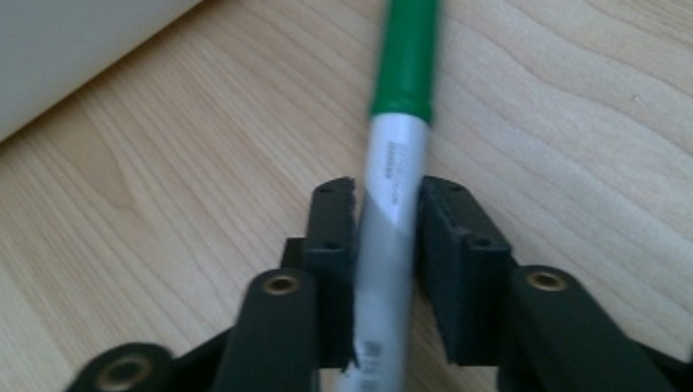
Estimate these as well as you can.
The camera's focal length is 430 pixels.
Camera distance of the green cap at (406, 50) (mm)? 97 mm
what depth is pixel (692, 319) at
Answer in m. 0.100 m
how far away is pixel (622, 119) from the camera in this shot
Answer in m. 0.112 m
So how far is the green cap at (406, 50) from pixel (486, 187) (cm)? 4.1 cm
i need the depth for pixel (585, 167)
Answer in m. 0.111 m
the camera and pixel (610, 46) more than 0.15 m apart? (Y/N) N
